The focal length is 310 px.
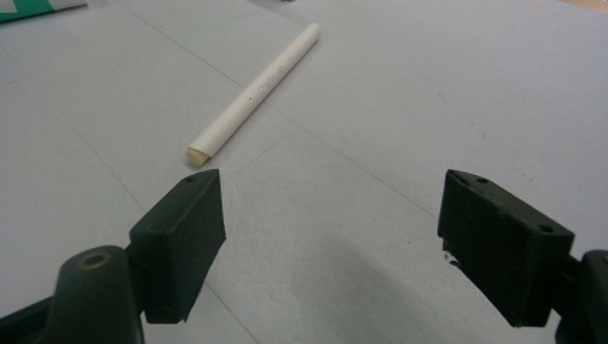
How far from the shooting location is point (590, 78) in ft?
0.734

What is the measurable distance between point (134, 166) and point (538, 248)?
17.0 cm

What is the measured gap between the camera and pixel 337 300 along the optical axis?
12.5 centimetres

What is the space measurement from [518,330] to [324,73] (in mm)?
175

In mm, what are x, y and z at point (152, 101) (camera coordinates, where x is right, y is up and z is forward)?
(-94, 44, 193)

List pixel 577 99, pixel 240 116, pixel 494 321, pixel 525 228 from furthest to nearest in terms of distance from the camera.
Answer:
pixel 577 99 → pixel 240 116 → pixel 494 321 → pixel 525 228

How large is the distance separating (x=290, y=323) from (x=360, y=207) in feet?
0.203

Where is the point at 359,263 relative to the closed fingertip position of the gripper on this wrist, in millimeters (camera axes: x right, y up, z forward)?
(15, -33, 22)

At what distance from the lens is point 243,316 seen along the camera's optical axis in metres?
0.120

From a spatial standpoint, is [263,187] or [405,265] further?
[263,187]

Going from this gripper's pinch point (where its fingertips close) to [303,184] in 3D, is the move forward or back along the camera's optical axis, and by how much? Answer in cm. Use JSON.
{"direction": "forward", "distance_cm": 4.7}

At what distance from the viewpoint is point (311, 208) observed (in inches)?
5.93

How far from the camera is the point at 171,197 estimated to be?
0.259 ft

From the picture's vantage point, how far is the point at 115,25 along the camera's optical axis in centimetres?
24.7

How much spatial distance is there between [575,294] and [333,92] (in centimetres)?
16.5

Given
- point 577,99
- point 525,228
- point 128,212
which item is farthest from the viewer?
point 577,99

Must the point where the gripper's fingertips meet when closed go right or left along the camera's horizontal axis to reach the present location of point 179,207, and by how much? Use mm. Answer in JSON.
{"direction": "left", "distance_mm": 38}

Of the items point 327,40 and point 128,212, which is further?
point 327,40

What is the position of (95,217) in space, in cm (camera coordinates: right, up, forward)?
(-9.6, -2.1, 14.4)

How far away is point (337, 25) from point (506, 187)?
0.179 metres

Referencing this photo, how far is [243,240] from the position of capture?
13.9cm

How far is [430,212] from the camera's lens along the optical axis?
151 mm

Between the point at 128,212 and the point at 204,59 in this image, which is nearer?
the point at 128,212

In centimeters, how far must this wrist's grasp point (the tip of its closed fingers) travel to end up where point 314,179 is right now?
4.9

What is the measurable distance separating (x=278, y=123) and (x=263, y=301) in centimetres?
10.1

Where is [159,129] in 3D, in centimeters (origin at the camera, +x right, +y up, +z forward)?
(-8.2, 2.4, 17.9)

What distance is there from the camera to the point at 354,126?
0.185 meters
